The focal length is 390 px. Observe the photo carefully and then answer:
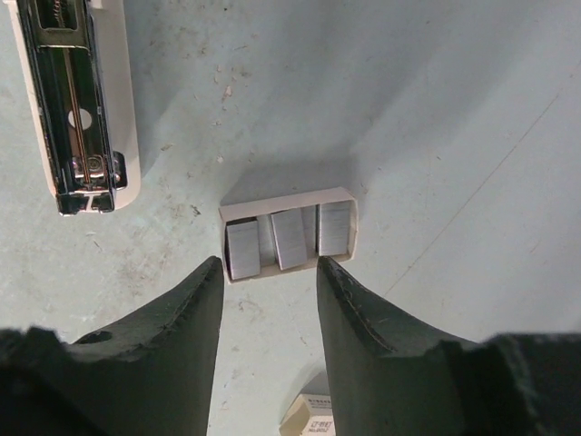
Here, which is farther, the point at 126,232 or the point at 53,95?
the point at 126,232

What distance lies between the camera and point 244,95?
139mm

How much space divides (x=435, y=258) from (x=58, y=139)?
0.180m

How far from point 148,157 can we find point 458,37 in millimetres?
129

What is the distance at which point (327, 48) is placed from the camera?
14.2cm

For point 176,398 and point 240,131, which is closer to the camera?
point 176,398

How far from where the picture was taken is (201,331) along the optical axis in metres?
0.102

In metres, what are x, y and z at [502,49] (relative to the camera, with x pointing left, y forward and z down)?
(-0.088, 0.165, -0.070)

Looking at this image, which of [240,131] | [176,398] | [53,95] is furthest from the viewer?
[240,131]

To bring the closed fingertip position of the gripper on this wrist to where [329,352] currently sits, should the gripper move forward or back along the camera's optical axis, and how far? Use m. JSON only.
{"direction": "back", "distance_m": 0.036}

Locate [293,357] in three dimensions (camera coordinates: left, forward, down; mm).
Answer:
(-1, 209, 74)

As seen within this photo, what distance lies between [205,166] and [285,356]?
0.374 ft

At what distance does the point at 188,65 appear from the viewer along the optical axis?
12.9 centimetres

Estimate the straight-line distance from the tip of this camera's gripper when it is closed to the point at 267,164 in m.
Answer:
0.039

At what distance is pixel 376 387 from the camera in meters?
0.062

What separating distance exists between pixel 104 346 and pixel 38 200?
0.297 feet

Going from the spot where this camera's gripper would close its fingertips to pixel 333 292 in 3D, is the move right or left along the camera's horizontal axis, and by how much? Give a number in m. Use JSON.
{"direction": "right", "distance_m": 0.020}

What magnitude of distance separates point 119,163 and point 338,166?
0.281 ft

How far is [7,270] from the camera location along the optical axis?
0.456 ft

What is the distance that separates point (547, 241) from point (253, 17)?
20.8 cm

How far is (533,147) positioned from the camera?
19.6 centimetres

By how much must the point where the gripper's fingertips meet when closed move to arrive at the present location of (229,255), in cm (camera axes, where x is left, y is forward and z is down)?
(1.5, 0.0, -0.4)

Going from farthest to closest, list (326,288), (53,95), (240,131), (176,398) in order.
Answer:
(240,131)
(326,288)
(53,95)
(176,398)

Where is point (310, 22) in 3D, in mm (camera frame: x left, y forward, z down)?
(-7, 136, -68)

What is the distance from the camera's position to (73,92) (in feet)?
0.331

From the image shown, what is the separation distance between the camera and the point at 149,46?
0.402ft

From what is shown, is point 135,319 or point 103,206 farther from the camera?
point 103,206
